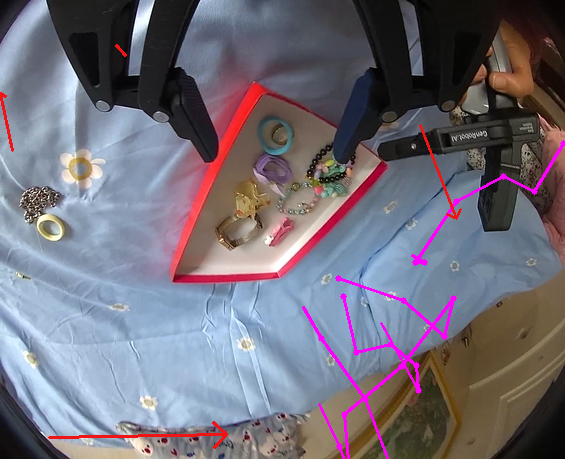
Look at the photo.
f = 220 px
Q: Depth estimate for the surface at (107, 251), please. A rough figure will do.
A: 21 cm
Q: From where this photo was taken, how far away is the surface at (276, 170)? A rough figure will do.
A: 23 cm
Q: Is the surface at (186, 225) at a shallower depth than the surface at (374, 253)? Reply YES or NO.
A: YES
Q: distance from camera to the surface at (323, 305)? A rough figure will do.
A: 67 cm
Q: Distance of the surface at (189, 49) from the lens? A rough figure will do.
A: 10 cm
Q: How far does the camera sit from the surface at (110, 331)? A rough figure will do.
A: 31 cm
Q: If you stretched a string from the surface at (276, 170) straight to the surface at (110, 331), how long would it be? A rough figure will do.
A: 46 cm
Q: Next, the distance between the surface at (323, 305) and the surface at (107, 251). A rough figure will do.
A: 64 cm
